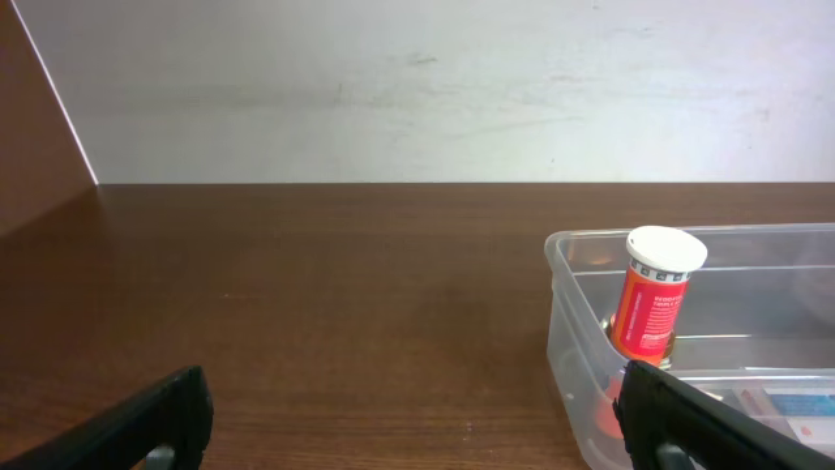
L/R offset to the white cap near 666,248 from the tips?
Right by 11.8 cm.
is the container near 754,325 on the gripper's right side
Write 1 for yes and 0 for no.
1
Along the direction of approach, how far does the container near 754,325 lie ahead of the tips?
19.7 cm.
How far is the white cap near 666,248 beyond where the jaws currently end, along the gripper axis?
10.8 cm.
